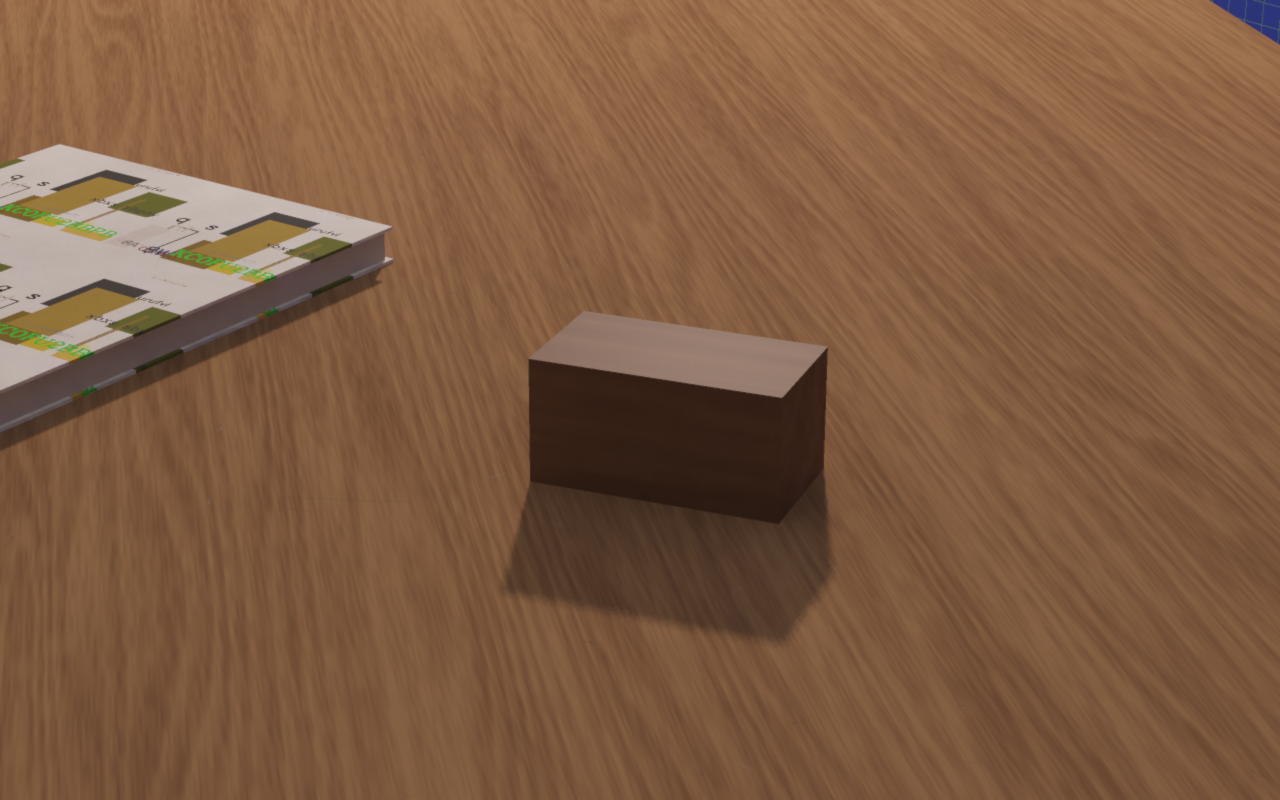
Of the spot at pixel (906, 267) and the block located at (678, 415), which one is farther from the camera?
The spot at pixel (906, 267), it's more distant.
camera to the spot at pixel (323, 491) distance pls
Close to 0.648 metres.
How far does the camera sit from the spot at pixel (177, 715)?
It's 0.547 metres away.
How far is the block located at (678, 415) to the spot at pixel (668, 429)?
0.005 metres or so.
Along the viewing direction, how far away is the spot at pixel (942, 538)?
The camera is 0.625 metres from the spot at pixel (942, 538).
